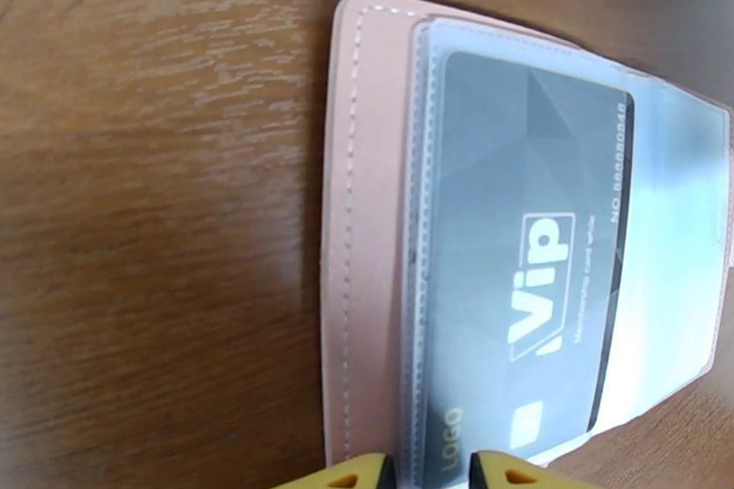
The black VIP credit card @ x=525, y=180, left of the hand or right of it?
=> right
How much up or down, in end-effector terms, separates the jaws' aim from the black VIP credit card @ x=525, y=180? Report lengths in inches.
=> up by 2 in
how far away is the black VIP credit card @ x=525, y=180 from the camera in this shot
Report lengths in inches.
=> 4 in
